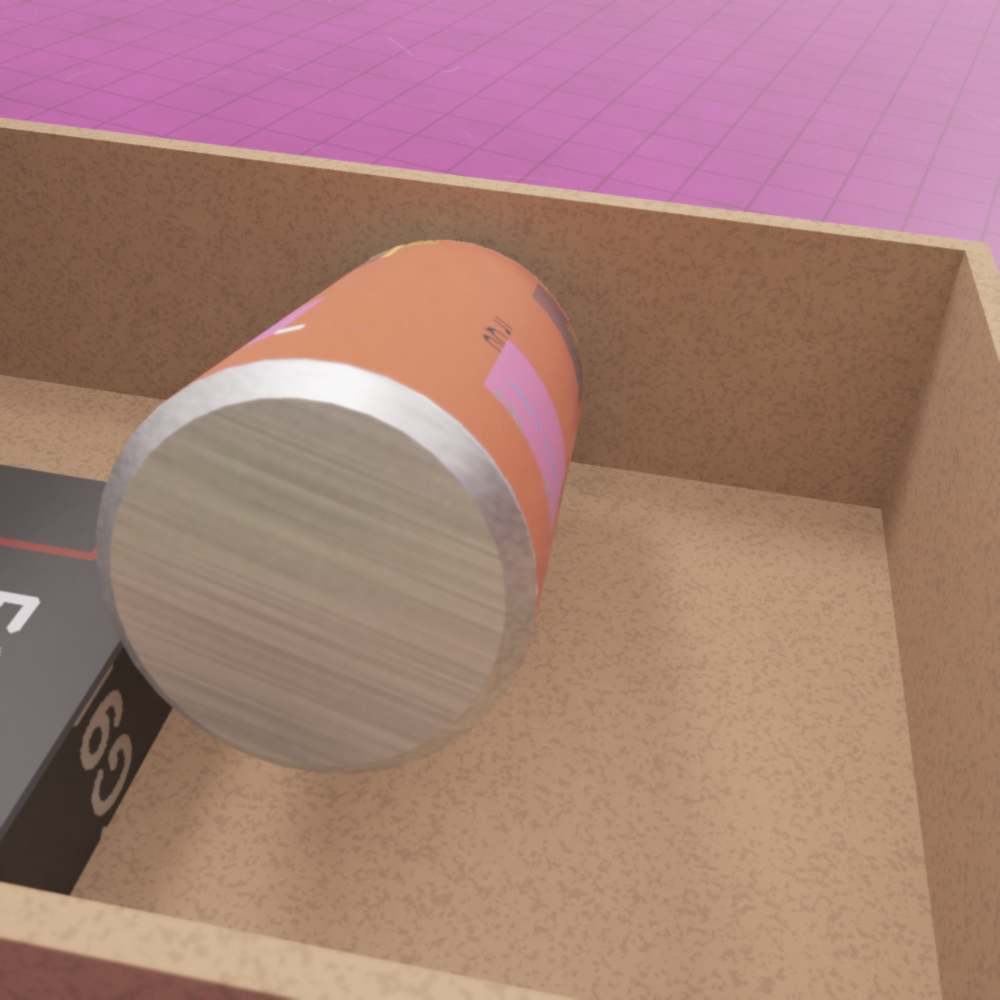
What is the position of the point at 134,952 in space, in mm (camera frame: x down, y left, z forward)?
(45, 36, 115)

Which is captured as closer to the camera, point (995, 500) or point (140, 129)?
point (995, 500)

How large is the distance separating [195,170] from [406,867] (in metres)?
0.169

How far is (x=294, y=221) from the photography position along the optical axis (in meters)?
0.280

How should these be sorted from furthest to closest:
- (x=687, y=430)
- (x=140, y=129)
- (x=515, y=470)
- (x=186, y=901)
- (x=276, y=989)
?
(x=140, y=129), (x=687, y=430), (x=186, y=901), (x=515, y=470), (x=276, y=989)

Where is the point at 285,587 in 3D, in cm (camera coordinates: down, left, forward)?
(1.3, 3.1, 16.7)

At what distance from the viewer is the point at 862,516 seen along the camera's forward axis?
0.296m

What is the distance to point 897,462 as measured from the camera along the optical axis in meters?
0.288

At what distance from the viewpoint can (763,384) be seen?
0.930ft

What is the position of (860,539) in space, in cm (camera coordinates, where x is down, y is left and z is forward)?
(1.0, -8.9, 28.9)

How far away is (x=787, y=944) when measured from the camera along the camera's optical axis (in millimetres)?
200

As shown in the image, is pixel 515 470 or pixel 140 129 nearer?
pixel 515 470

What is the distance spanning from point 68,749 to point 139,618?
33mm

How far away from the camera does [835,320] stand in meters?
0.270

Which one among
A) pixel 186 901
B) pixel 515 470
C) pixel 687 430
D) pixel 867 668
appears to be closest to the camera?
pixel 515 470

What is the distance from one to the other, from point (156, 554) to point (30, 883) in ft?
0.196

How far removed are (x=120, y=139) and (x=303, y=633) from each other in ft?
0.534

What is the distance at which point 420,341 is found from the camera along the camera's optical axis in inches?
7.08

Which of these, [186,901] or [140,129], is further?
[140,129]

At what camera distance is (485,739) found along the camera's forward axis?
0.760 feet

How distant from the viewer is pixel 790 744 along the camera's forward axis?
0.771 feet

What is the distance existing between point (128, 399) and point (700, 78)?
1.211ft

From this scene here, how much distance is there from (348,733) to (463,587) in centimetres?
3.1
